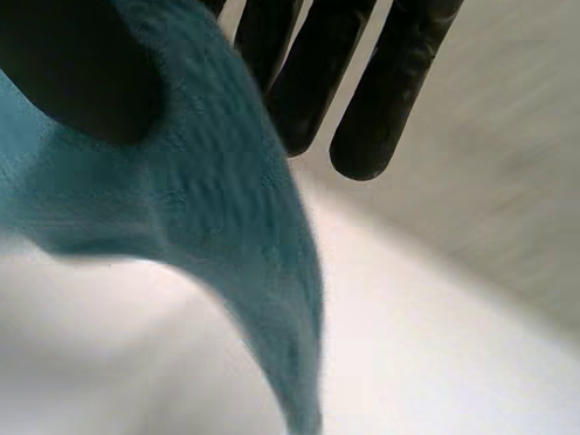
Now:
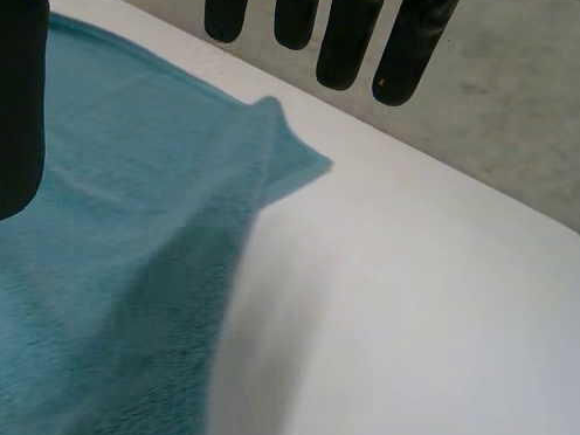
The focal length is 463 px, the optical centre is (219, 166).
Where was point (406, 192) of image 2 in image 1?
[449, 316]
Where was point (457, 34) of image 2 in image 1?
[505, 140]
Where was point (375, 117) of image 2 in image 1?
[411, 220]
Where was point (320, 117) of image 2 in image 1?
[351, 217]
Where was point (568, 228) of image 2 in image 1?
out of view
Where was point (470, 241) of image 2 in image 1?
[532, 390]
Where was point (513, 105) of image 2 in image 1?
[570, 222]
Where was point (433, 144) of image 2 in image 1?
[476, 256]
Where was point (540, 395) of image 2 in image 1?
out of view
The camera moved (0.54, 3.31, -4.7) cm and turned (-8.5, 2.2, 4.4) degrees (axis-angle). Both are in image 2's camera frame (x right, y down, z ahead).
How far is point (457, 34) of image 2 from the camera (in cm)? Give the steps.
Same point in image 1: (505, 140)
Lens distortion: small
Without the rotation = (505, 140) rotated by (8.5, -2.2, -4.4) degrees = (482, 50)
Shift in x = 482 − 457 = 25 px
Pixels from centre = 482 − 219 = 263 px
Depth = (focal length × move right − pixels from centre × move ahead) / shift = (463 × 0.54 − 263 × (-4.7)) / 25 = (250.02 − (-1236.1)) / 25 = 1486.12 / 25 = 59.4 cm
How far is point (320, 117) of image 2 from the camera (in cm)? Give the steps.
Same point in image 1: (351, 217)
Lens distortion: small
Without the rotation = (351, 217) rotated by (8.5, -2.2, -4.4) degrees = (332, 139)
Shift in y = 139 − 117 = 22 px
Pixels from centre = 139 − 166 = -27 px
Depth = (focal length × move down − pixels from centre × move ahead) / shift = (463 × 3.31 − (-27) × (-4.7)) / 22 = (1532.53 − 126.9) / 22 = 1405.63 / 22 = 63.9 cm
